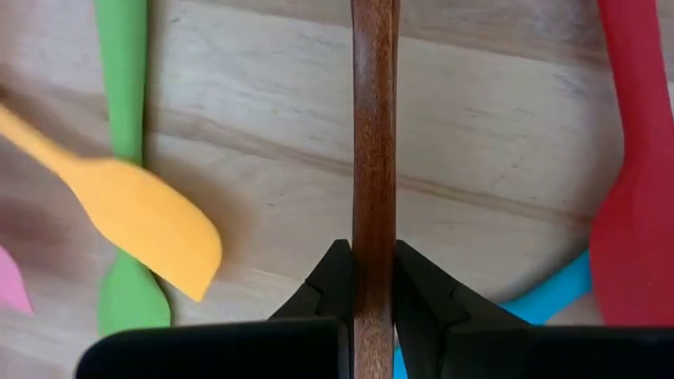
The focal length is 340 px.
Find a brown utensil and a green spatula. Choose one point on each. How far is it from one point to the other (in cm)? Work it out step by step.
Brown utensil: at (377, 254), depth ≈ 8.9 cm
Green spatula: at (134, 308), depth ≈ 14.9 cm
Gap in the image plane ≈ 10.7 cm
Depth gap = 14.9 − 8.9 = 6.0 cm
Distance = √(gap in the image plane² + depth gap²) = √(10.7² + 6.0²) = 12.3 cm
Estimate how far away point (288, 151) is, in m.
0.120
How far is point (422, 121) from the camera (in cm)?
10.8
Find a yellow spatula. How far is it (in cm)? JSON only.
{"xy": [143, 216], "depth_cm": 12.4}
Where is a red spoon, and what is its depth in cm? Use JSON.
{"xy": [633, 230], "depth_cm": 9.1}
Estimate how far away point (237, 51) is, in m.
0.113
